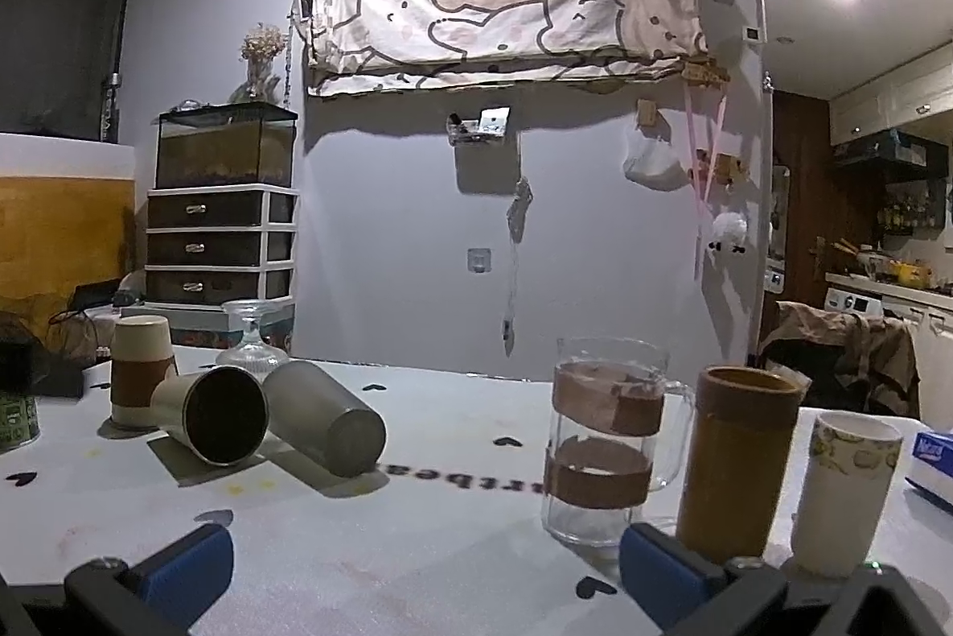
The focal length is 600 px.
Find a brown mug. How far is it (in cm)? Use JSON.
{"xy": [746, 411], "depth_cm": 32.1}
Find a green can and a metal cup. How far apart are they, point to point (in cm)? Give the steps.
Green can: pixel (5, 423), depth ≈ 44.8 cm
Metal cup: pixel (318, 415), depth ≈ 45.8 cm
Difference in the image plane ≈ 30.4 cm
Depth difference = 45.8 - 44.8 = 1.0 cm
Straight-line distance = sqrt(difference in the image plane^2 + depth difference^2) = sqrt(30.4^2 + 1.0^2) = 30.4 cm
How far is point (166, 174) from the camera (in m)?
1.304
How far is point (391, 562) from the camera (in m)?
0.349
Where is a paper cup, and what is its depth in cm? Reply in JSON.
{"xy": [853, 448], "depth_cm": 28.7}
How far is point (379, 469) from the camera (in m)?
0.485
